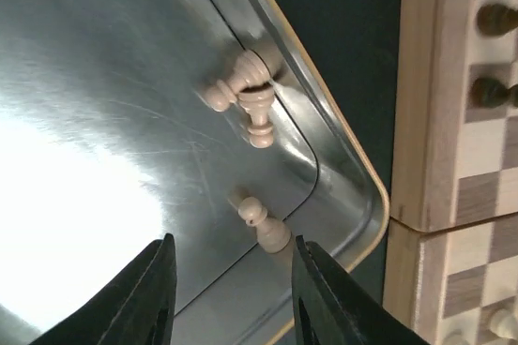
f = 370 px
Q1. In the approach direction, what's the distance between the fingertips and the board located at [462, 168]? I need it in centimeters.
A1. 9.4 cm.

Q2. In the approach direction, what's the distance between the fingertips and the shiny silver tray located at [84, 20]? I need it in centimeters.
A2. 7.7 cm.

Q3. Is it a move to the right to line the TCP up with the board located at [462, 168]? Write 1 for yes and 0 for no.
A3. 1

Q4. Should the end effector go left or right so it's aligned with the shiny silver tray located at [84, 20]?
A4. Left.

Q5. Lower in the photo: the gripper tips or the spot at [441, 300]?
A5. The spot at [441, 300].

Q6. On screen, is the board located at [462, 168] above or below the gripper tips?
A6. Above.

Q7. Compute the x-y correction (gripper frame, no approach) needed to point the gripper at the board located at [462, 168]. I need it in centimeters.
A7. Right 11.8 cm, then down 2.8 cm.

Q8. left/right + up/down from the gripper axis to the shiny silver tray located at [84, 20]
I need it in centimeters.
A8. Left 6.0 cm, then up 4.9 cm.

